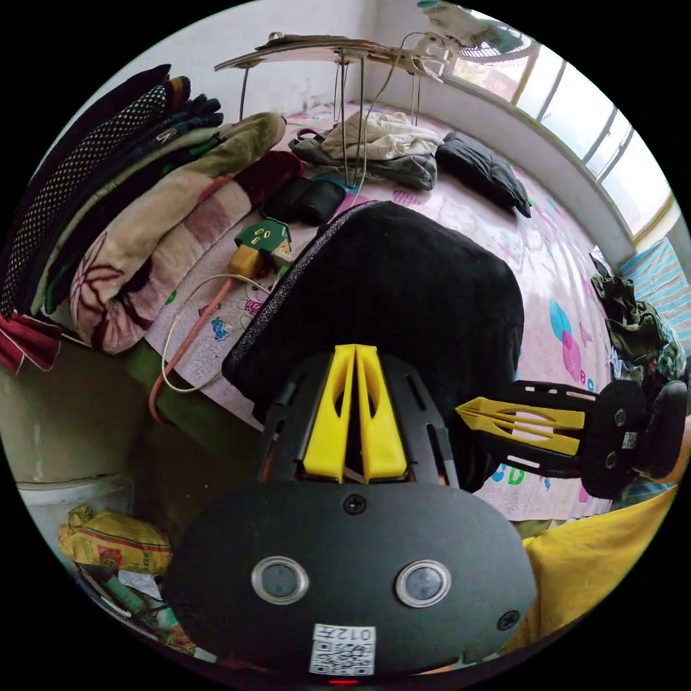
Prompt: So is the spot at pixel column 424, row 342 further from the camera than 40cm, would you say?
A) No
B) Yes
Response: A

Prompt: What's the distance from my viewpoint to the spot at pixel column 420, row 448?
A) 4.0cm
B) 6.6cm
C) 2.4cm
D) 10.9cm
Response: B

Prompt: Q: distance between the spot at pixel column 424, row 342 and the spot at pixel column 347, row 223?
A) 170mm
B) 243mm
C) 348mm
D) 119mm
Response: A

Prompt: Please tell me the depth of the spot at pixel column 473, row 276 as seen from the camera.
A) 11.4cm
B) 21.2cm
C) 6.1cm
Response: B

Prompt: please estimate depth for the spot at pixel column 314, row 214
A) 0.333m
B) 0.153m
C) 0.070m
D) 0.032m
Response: A

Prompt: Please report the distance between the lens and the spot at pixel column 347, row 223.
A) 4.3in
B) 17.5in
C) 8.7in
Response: C

